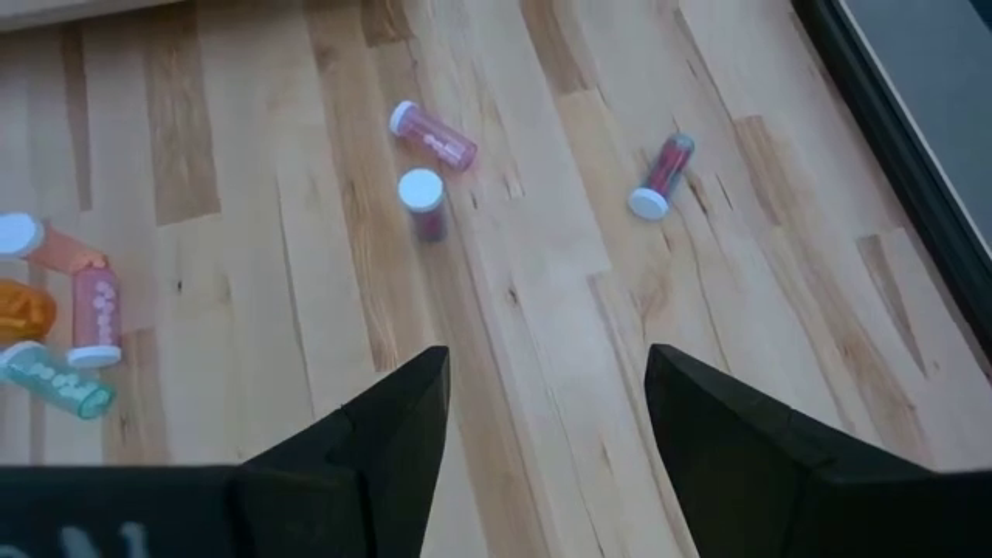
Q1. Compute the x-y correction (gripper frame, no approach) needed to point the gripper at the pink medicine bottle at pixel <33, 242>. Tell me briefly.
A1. It's 28.9 cm to the left and 2.5 cm down.

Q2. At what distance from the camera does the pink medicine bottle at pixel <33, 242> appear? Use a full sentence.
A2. The z-distance from the camera to the pink medicine bottle at pixel <33, 242> is 29.2 cm.

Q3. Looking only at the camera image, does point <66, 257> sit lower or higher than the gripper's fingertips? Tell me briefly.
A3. In the camera image, point <66, 257> appears higher than the gripper's fingertips.

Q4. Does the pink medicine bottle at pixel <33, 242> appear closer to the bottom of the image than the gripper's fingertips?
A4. No.

